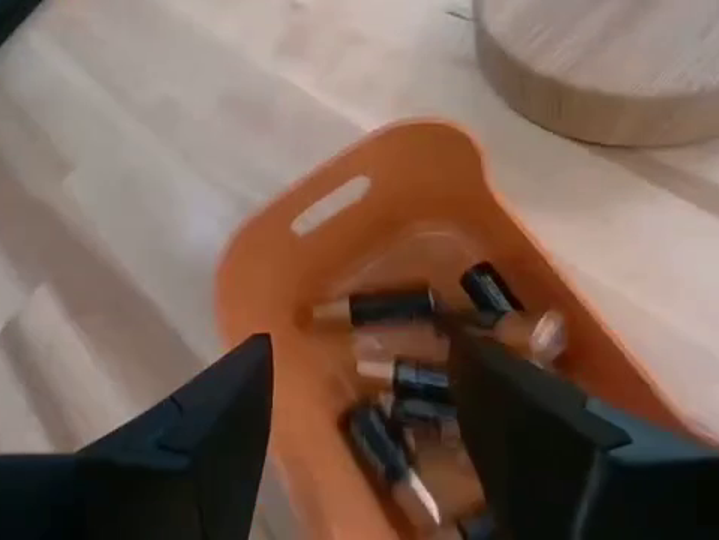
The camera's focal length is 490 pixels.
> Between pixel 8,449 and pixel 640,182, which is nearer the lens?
Pixel 640,182.
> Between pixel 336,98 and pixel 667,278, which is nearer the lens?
Pixel 667,278.
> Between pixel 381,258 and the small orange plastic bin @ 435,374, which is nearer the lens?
The small orange plastic bin @ 435,374.
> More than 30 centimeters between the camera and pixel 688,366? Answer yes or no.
No.
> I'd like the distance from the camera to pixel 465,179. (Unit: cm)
17 centimeters.
